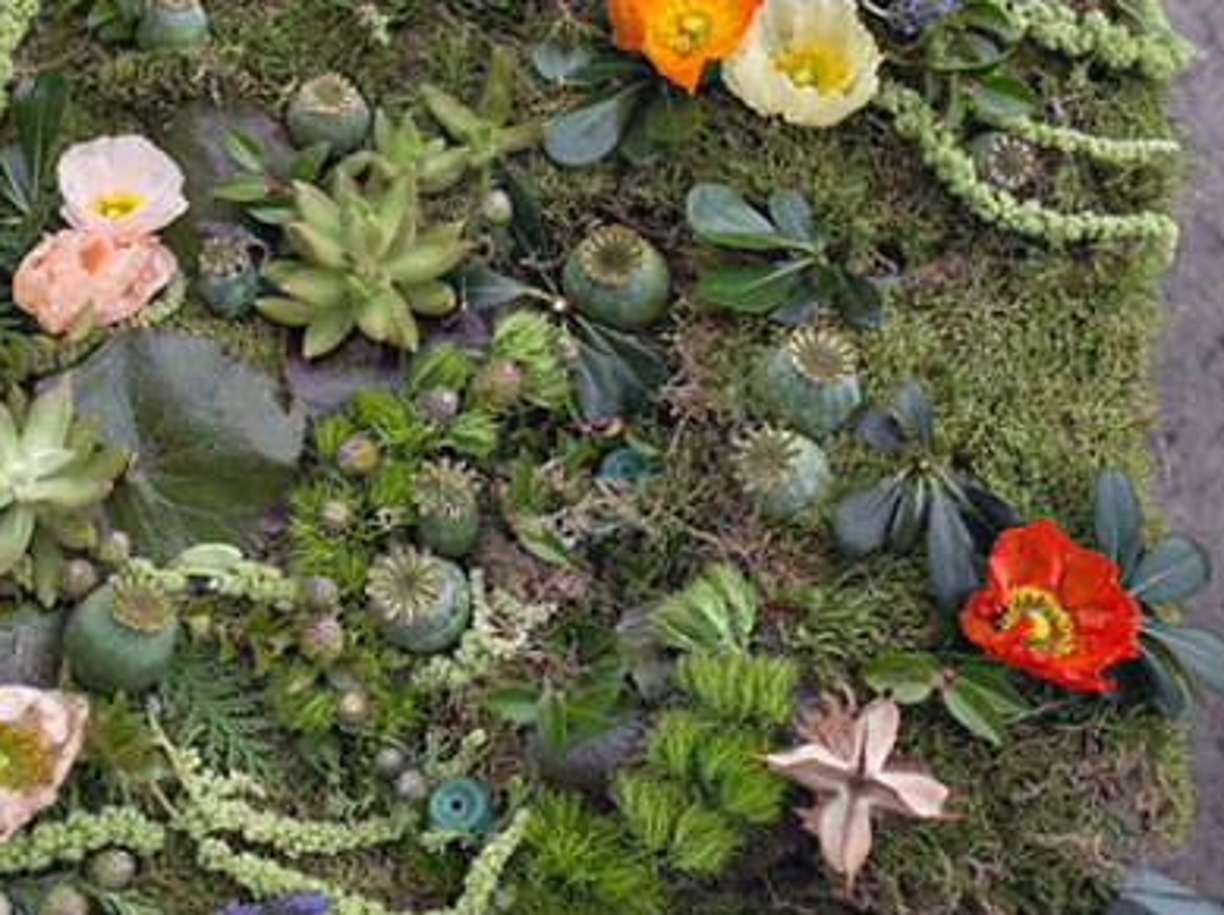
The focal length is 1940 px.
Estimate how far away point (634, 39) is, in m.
0.60
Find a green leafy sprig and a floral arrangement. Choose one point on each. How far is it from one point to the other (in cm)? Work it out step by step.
Green leafy sprig: pixel (785, 259), depth ≈ 59.1 cm
Floral arrangement: pixel (448, 407), depth ≈ 56.5 cm
Gap across the image ≈ 11.2 cm
Depth gap = 59.1 - 56.5 = 2.6 cm
Straight-line distance = √(gap across the image² + depth gap²) = √(11.2² + 2.6²) = 11.5 cm
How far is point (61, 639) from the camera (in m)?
0.55
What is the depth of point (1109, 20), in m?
0.62
